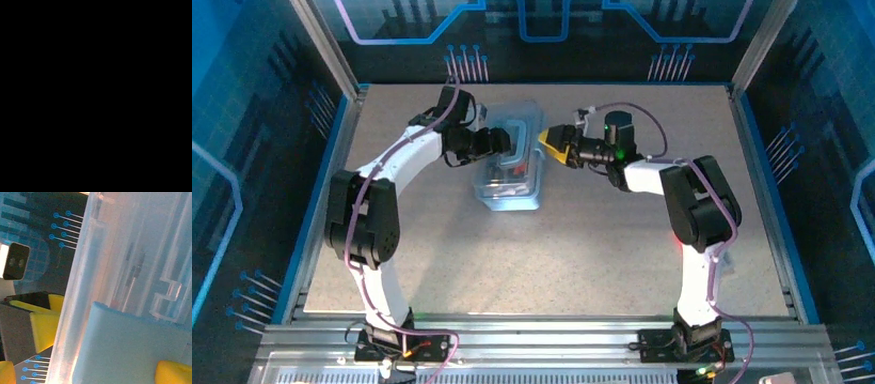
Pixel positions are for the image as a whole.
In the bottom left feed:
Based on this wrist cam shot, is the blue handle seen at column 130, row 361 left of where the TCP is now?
no
